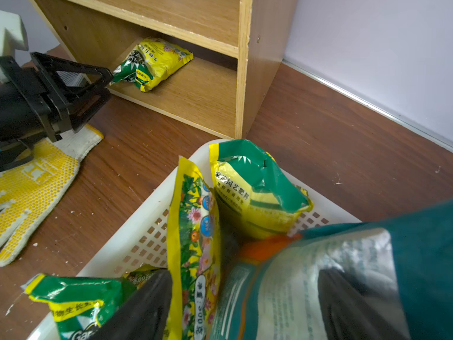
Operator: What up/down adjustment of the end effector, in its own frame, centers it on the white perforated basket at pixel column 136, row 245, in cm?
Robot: down by 6.6
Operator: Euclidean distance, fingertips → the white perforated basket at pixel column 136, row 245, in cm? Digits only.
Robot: 14.4
